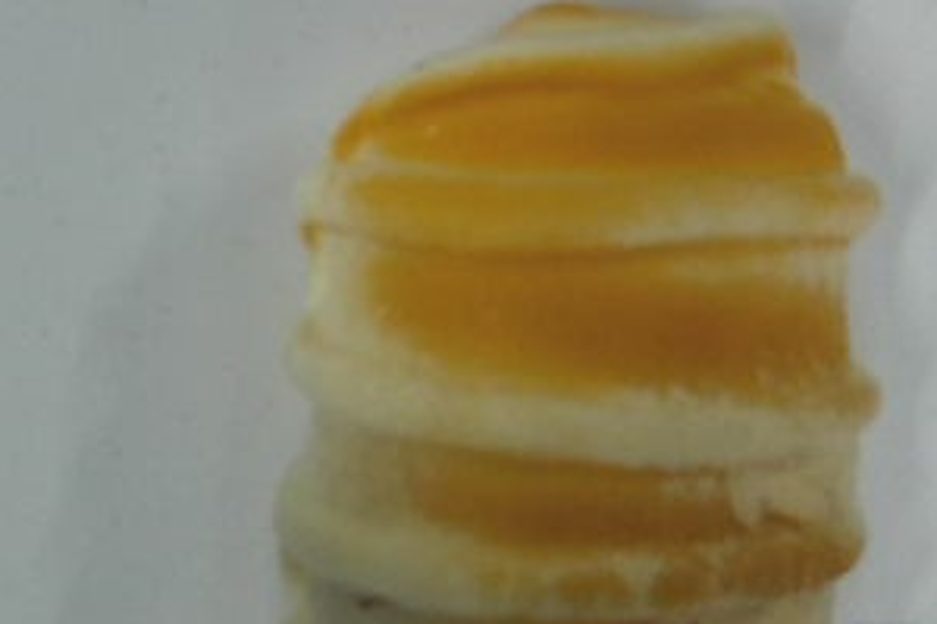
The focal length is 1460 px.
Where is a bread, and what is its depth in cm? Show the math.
Pixel: (581, 468)
Opposite edges: (306, 445), (856, 477)
Apparent span = √((856 − 306)² + (477 − 445)²) = 551 px
Real span ≈ 6.0 cm
Distance from the camera = focal length × real span / apparent span = 1460 × 6.0 / 551 = 15.9 cm
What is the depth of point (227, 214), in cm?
18.6
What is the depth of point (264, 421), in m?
0.19
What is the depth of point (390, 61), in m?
0.18
